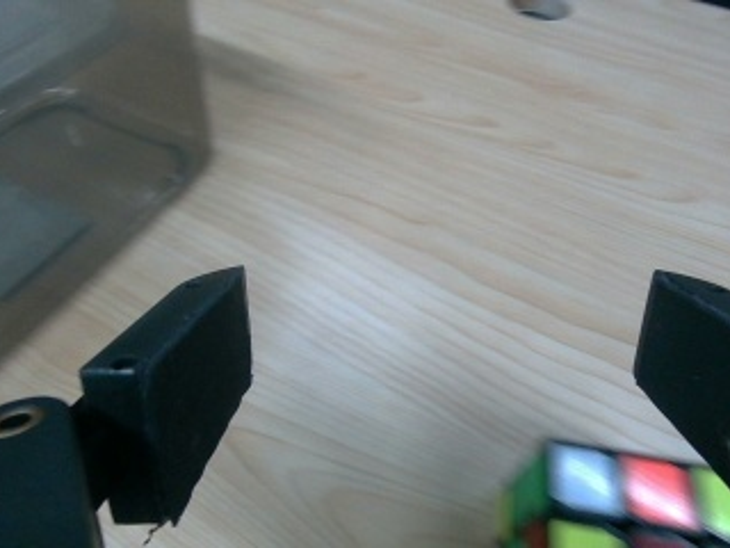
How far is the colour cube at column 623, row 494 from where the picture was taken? 11.7 cm
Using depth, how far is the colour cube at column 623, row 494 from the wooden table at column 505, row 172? 18.7 cm
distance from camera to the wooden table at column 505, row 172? 26.8 cm
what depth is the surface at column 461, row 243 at 23.8 cm
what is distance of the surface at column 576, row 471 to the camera 12.1 cm
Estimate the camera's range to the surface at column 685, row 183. 26.4 cm
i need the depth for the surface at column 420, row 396 19.2 cm
